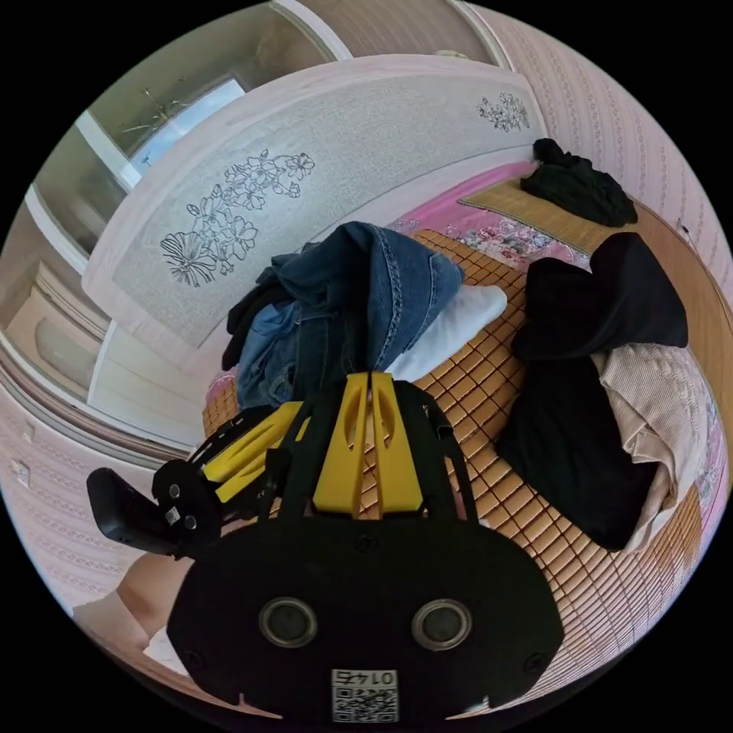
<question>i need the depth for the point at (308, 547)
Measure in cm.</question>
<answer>4.2 cm</answer>
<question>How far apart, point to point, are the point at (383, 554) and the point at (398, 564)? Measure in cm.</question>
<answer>0.5 cm</answer>
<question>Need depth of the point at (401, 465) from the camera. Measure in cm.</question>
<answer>7.0 cm</answer>
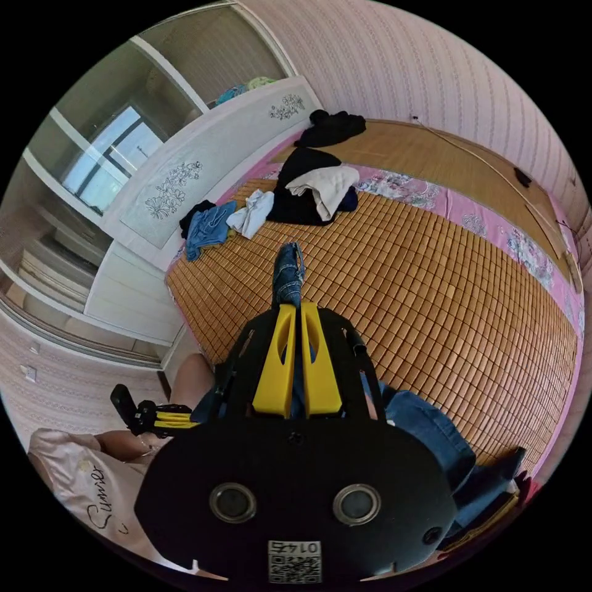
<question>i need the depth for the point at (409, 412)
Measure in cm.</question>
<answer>29.3 cm</answer>
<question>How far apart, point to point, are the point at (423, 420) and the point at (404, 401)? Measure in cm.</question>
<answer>7.1 cm</answer>
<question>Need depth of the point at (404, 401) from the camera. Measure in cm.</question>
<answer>30.6 cm</answer>
